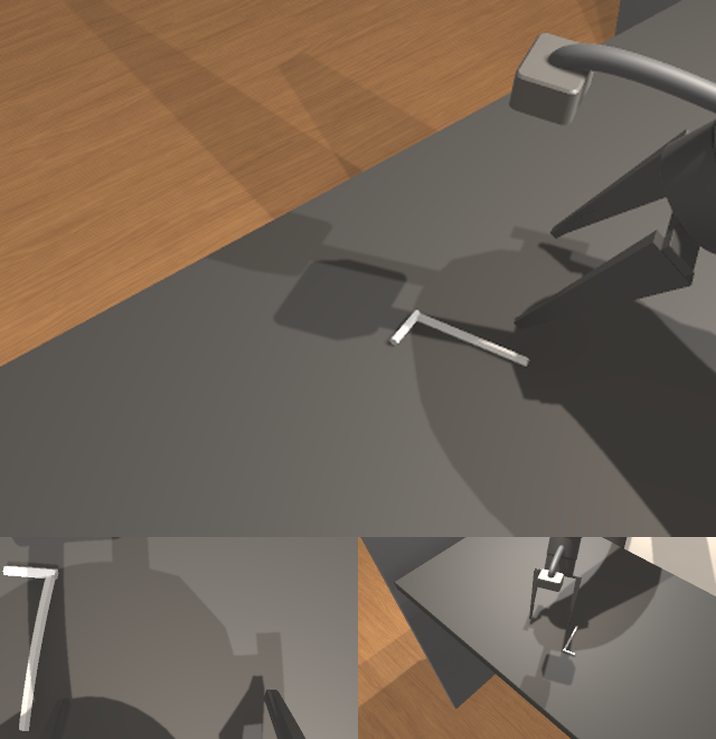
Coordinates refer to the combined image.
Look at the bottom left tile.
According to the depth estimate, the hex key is 0.137 m from the camera.
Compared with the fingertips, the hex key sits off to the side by 0.060 m to the left.
